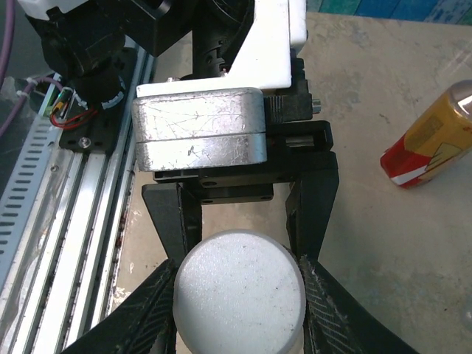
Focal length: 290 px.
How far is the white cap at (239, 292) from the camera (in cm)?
8.5
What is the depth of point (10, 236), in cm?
32.9
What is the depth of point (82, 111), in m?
0.398
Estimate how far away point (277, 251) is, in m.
0.085
